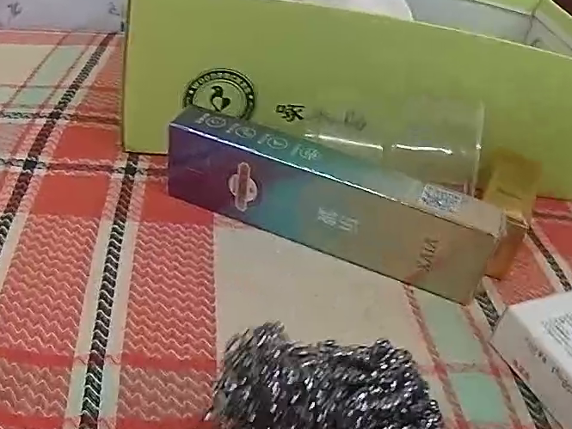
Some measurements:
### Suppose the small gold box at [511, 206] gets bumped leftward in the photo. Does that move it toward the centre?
Yes

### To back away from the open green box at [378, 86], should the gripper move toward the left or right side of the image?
Left

